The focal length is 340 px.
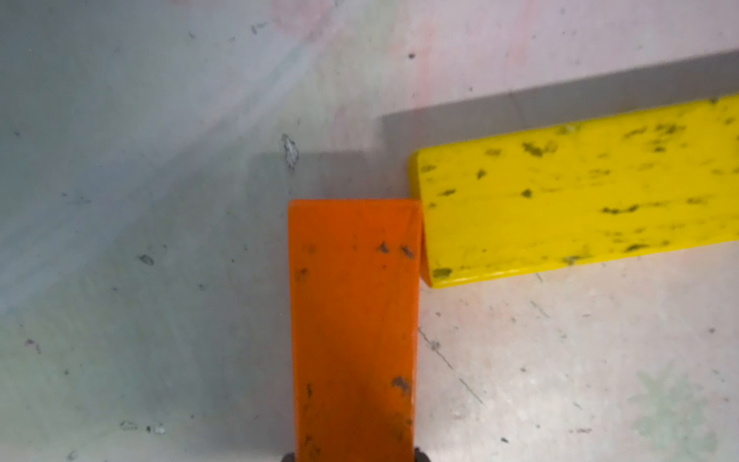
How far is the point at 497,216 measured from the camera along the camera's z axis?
0.077m

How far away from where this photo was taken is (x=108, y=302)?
0.087 meters

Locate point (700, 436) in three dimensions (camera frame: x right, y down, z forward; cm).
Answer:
(9.7, 5.6, 9.9)

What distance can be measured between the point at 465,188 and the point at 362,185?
0.025 m

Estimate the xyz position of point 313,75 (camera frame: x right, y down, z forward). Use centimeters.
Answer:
(-1.4, -3.4, 8.4)

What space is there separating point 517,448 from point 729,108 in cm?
9.1

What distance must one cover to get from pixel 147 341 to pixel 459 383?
0.087 meters

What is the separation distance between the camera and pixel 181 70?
8.2 centimetres

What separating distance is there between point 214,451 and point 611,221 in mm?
117

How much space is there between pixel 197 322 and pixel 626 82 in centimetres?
12.1

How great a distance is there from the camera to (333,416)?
0.073 m

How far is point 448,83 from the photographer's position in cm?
8.5

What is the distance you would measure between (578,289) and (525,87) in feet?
0.164

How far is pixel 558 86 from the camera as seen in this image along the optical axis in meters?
0.087

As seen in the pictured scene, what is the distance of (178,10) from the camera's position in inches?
3.19

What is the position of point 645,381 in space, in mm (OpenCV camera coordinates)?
(78, 40, 96)

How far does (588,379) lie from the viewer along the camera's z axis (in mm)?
95

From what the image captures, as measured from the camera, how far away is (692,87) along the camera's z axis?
88 mm
